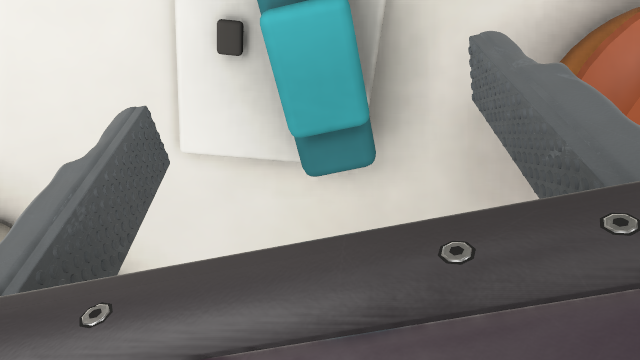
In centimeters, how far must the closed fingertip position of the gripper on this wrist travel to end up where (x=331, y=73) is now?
3.4

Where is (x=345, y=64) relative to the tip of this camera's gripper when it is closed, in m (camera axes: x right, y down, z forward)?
(0.014, -0.019, 0.027)

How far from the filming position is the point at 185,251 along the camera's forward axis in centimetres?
31.6

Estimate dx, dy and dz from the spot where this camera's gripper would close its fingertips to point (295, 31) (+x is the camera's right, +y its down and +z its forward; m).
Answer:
(-0.006, -0.031, 0.020)

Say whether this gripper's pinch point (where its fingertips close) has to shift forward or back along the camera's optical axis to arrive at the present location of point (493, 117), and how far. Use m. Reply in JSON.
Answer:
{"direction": "back", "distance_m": 0.026}

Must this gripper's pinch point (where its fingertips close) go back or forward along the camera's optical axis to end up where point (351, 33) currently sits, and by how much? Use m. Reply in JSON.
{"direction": "forward", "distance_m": 0.023}

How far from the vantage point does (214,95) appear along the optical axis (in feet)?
0.853

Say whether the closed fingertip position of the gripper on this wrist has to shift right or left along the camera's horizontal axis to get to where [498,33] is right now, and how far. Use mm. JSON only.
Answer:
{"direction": "right", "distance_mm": 60}

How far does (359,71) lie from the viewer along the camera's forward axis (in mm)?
215

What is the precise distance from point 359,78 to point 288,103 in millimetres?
31

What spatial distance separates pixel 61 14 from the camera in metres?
0.245

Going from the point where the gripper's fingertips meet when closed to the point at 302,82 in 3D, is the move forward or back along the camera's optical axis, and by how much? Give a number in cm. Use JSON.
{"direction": "forward", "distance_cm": 3.1}

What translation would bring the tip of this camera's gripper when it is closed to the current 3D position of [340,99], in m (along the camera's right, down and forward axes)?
(0.012, -0.007, 0.035)

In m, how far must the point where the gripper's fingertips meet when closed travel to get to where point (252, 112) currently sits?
0.087

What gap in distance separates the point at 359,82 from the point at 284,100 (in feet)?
0.105

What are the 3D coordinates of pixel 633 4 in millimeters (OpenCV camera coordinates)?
(147, -82, 247)

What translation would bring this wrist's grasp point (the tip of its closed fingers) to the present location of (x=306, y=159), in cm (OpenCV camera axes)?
(-0.3, 1.7, 6.1)

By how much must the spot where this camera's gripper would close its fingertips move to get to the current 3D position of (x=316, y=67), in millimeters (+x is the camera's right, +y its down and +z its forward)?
(2, -18, 28)

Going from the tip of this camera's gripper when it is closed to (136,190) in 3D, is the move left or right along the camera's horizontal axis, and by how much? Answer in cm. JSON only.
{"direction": "left", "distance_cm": 5.3}

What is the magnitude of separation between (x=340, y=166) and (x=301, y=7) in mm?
77
